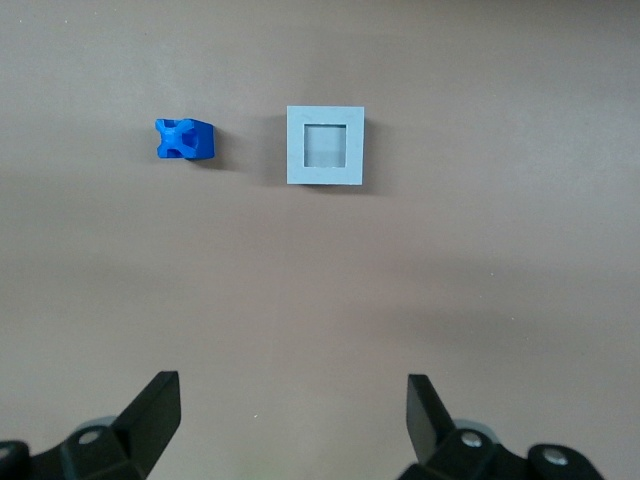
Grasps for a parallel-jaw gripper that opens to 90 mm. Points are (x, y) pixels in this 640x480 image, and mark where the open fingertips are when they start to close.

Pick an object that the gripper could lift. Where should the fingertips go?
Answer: [[180, 103], [188, 174]]

